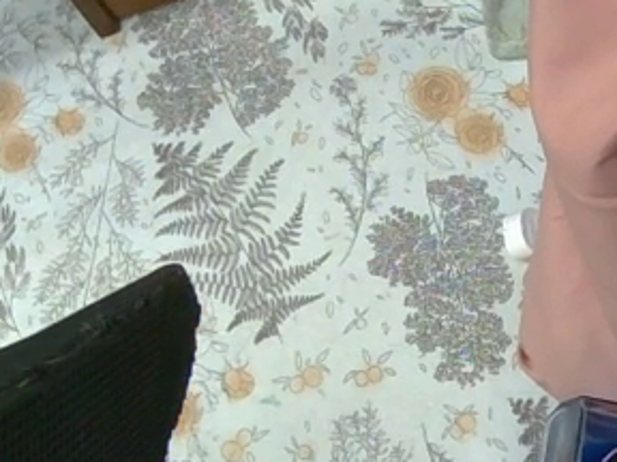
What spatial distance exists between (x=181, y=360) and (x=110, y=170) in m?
0.502

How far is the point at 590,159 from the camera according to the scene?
0.302 m

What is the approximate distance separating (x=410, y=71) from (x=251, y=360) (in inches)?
8.37

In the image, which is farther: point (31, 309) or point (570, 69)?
point (31, 309)

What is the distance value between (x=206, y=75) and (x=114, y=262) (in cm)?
13.9

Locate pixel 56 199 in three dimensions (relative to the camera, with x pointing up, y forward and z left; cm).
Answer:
(2.1, 63.7, 16.0)

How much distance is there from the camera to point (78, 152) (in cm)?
64.6

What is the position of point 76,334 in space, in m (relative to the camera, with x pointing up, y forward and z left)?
(-0.012, 0.116, 0.027)

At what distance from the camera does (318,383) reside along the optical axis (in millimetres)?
556

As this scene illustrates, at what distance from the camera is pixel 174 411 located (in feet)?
0.488

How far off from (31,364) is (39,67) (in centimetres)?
60.4

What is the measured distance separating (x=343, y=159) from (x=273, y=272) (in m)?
0.085

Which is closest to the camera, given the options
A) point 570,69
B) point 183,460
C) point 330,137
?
point 570,69

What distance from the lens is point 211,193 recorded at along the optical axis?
0.614m

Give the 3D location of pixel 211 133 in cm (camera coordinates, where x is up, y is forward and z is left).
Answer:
(6.5, 62.9, 6.2)

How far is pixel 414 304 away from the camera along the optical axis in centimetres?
55.8

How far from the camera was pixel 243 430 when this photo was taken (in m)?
0.557

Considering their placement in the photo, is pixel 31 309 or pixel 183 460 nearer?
pixel 183 460

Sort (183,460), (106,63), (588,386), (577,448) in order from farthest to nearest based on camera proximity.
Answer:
(106,63) > (183,460) > (588,386) > (577,448)

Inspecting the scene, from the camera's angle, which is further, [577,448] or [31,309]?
[31,309]

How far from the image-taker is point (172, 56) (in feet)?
2.153

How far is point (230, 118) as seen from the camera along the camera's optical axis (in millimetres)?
629

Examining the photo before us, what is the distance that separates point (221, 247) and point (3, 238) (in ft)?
0.475
